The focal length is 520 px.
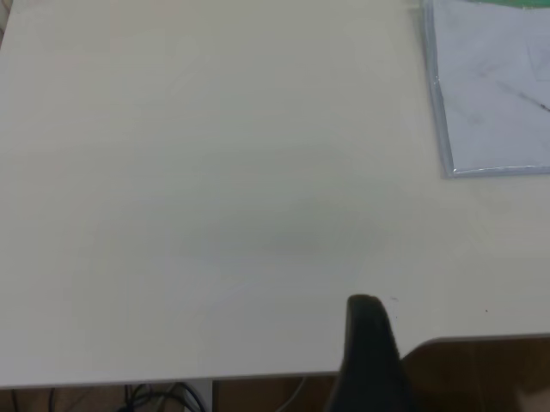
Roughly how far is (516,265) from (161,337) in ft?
1.054

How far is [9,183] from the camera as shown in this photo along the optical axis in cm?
52.3

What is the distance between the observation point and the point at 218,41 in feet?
1.971

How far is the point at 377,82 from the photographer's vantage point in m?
0.572

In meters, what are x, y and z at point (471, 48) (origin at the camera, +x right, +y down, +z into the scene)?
(0.210, -0.181, 0.585)

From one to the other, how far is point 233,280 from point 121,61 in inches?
11.40

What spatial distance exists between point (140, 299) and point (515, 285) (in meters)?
0.332

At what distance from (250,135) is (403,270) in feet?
0.677

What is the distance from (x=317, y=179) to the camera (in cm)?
52.0

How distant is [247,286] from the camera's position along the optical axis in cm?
47.3

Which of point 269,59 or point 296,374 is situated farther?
point 269,59

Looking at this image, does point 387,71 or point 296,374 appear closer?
point 296,374

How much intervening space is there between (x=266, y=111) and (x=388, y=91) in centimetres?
13.3

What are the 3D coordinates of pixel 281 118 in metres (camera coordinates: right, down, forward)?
(0.001, -0.100, 0.554)

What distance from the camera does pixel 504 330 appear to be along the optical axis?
454 mm

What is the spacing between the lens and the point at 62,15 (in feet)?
2.037

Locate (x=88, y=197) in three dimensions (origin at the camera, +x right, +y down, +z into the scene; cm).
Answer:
(-18.7, -1.4, 51.4)

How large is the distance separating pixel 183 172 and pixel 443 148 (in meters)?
0.262

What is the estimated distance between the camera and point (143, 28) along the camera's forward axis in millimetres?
611

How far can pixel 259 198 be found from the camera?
1.680ft
